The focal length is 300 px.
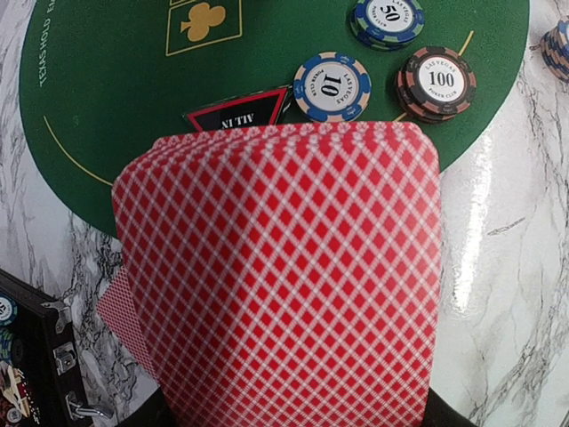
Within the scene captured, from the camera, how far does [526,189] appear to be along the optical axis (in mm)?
141

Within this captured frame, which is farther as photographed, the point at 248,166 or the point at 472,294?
the point at 472,294

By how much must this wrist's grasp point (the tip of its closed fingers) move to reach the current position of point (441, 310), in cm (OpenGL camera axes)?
(8.8, -0.1, -6.3)

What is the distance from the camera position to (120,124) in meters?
0.18

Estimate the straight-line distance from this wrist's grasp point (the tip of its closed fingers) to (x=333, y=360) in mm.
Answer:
47

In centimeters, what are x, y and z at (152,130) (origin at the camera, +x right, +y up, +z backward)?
(-9.1, 5.9, -17.8)

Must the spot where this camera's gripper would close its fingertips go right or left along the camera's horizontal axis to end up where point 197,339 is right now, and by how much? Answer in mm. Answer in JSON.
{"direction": "left", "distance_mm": 20}

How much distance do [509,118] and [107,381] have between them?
1.206ft

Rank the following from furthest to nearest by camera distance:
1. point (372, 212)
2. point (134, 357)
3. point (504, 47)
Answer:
point (134, 357) → point (504, 47) → point (372, 212)

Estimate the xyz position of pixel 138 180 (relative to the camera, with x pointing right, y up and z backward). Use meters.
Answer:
(-0.029, 0.008, -0.052)

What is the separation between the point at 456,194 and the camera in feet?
0.49

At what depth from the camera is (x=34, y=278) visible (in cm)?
21.8

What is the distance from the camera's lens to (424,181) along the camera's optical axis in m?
0.05

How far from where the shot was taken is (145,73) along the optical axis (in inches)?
6.93

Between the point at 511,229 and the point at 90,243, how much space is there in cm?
29.2

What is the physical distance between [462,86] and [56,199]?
30.4 cm

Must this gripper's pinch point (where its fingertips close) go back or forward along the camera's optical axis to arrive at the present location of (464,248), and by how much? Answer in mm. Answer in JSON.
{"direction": "forward", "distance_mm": 58}

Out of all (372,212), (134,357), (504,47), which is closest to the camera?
(372,212)

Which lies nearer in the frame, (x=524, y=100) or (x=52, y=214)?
(x=524, y=100)

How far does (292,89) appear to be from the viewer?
0.15 meters

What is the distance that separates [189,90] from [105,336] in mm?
202

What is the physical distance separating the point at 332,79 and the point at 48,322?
10.71 inches

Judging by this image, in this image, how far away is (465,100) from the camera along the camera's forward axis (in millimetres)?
130

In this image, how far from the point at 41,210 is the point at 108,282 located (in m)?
0.10

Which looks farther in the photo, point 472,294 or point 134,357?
point 134,357

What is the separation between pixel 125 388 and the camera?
0.20 metres

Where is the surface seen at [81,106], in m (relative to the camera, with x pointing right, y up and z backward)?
(-0.168, 0.091, -0.189)
